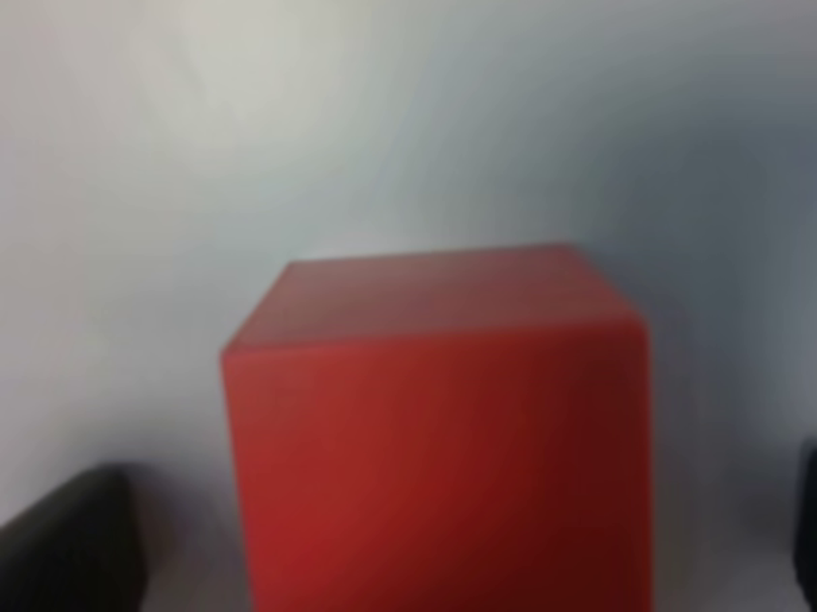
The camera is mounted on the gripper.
Move the jaws to point at the red block: how far each way?
0.4 cm left, then 3.2 cm up.
